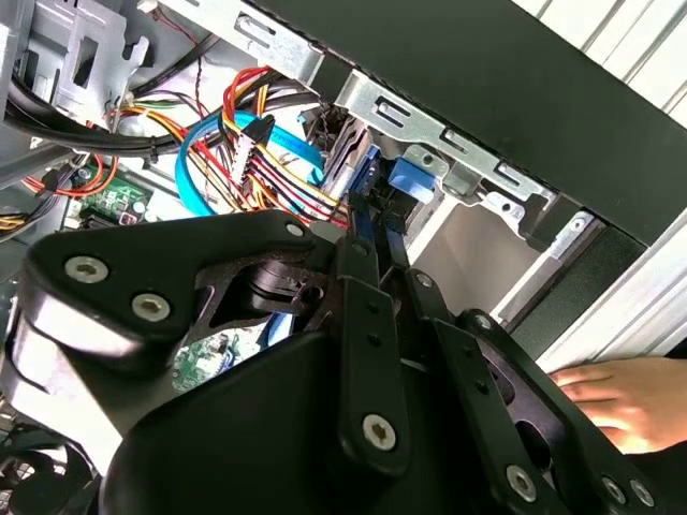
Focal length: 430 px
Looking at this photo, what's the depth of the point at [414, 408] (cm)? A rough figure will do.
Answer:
8 centimeters
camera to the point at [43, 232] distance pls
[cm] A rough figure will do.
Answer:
33 centimeters
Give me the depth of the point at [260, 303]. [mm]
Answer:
108 millimeters
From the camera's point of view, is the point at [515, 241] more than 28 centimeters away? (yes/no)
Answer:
no
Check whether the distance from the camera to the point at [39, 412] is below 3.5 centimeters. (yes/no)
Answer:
no
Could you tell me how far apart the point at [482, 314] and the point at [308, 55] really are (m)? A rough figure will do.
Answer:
0.09 meters
